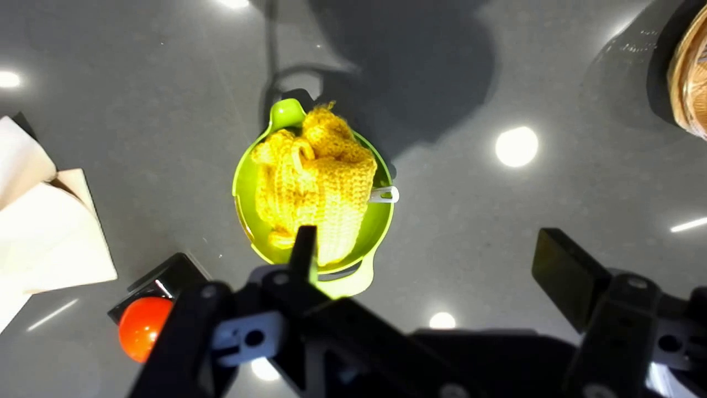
<question>is the white handle at x=386, y=195 further away than 120 cm from cam</question>
<answer>No.</answer>
<question>Guess how far the red button at x=144, y=328 is from the lens. (Unit: centimeters)</question>
<answer>~48.7 cm.</answer>
<question>What depth does the camera see the spot at pixel x=42, y=203 at? (Unit: centimeters)</question>
<answer>~52.7 cm.</answer>
<question>Work out how far the spot at pixel x=632, y=351 is from the camera's viewpoint. (Unit: centimeters)</question>
<answer>~8.2 cm.</answer>
<question>How far is the spot at pixel x=453, y=211 from where the picture was taken? (Unit: centimeters)</question>
<answer>~56.1 cm.</answer>
<question>How big is the depth gap between the spot at pixel x=38, y=351 and the spot at pixel x=381, y=226? (Unit: centimeters)</question>
<answer>~13.3 cm.</answer>
<question>Please report how much more distance separates the camera from the spot at pixel x=135, y=194 than from the spot at pixel x=210, y=377. (Unit: centimeters)</question>
<answer>~46.6 cm.</answer>
<question>Between the red button at x=144, y=328 and the white handle at x=386, y=195, what's the distance? (Unit: centimeters)</question>
<answer>~33.0 cm.</answer>
